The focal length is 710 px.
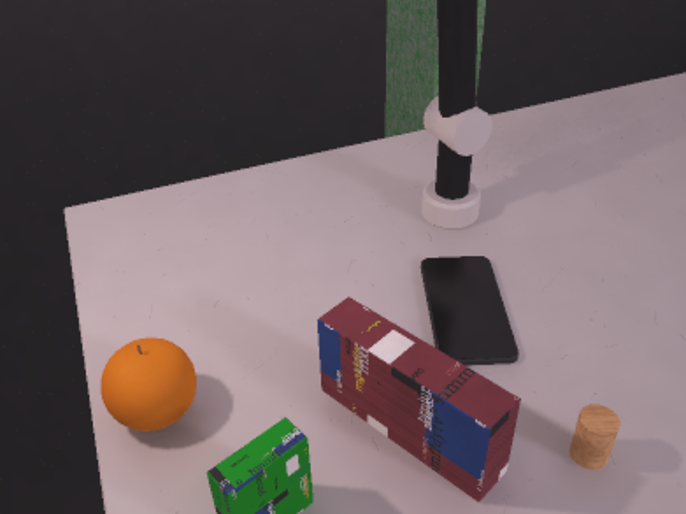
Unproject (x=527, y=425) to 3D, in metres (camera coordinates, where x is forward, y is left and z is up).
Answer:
(0.614, -0.159, -0.146)

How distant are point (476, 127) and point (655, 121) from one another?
415mm

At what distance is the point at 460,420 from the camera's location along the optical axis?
1.704 feet

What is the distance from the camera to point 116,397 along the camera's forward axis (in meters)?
0.576

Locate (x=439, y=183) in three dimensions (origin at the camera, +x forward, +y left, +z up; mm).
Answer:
(827, -112, 86)

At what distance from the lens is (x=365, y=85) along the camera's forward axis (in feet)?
8.569

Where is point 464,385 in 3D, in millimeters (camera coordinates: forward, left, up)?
(533, -91, -96)

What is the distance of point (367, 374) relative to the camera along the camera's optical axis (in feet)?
1.903

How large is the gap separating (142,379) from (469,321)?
0.320 metres

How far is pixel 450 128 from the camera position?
0.765m

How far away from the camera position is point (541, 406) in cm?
63.0

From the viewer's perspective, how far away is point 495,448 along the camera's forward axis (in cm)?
52.7

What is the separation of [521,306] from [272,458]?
0.348 m

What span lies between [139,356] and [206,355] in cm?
11.0

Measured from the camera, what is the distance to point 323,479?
0.575m

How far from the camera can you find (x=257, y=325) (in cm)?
72.1

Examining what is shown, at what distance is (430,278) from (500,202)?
0.185 metres
